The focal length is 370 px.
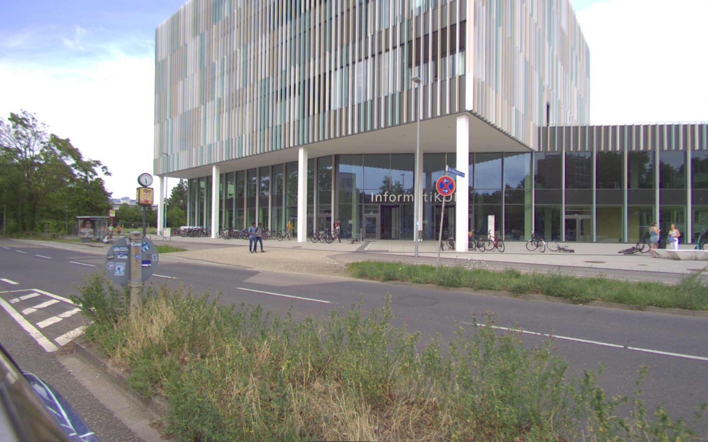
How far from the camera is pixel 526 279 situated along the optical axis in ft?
30.3

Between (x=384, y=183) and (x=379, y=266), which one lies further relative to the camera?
(x=384, y=183)

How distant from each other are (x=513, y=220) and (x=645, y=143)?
68.1 ft

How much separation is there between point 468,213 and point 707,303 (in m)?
15.3

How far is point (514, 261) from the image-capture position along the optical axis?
52.3 ft

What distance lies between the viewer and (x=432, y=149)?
31.9 metres

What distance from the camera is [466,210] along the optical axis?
22002mm

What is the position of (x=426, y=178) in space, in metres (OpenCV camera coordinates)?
(9.48, -4.89, 44.61)

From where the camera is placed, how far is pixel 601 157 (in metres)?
31.7

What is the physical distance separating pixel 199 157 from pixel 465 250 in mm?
32672

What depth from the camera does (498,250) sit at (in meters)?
23.2

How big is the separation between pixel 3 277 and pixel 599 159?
38769 mm

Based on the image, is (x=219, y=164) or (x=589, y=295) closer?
(x=589, y=295)

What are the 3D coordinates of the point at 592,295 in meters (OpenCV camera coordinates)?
(5.31, 1.61, 8.01)

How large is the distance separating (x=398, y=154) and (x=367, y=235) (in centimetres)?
785

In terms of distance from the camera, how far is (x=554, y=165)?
3226cm

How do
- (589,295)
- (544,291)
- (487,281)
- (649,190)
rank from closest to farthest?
(589,295) → (544,291) → (487,281) → (649,190)

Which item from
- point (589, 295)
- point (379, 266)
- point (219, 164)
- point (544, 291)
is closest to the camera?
point (589, 295)

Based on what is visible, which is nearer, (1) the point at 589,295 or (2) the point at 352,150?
(1) the point at 589,295

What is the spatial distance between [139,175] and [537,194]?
32172 millimetres

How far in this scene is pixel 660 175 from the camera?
31213mm

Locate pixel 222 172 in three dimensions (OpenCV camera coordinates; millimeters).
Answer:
(-15599, -5714, 45603)

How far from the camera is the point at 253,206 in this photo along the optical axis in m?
43.3
